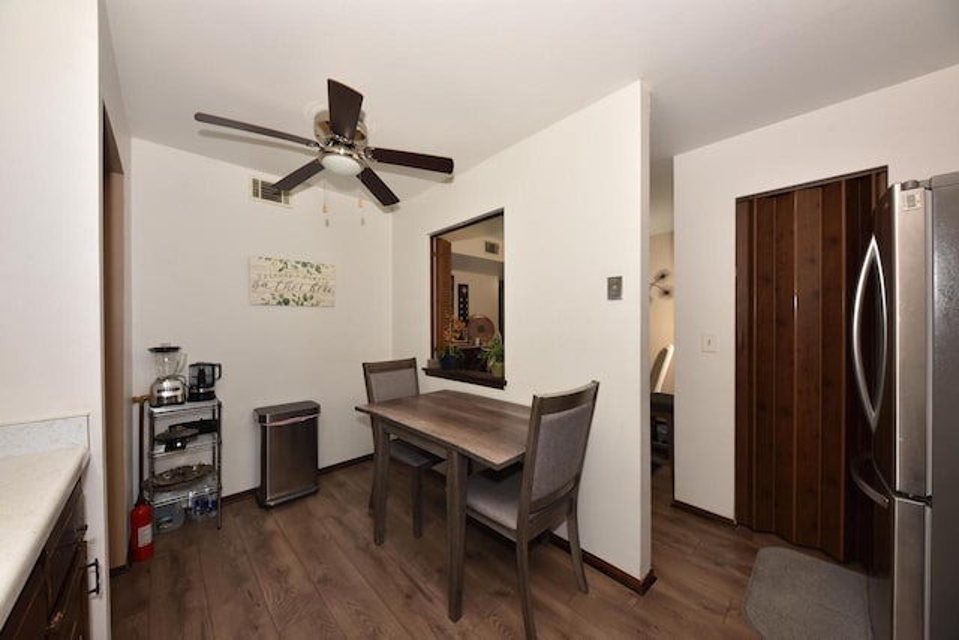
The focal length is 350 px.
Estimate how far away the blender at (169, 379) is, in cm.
223.4
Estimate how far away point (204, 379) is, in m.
2.379
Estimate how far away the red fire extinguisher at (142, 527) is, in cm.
195.2
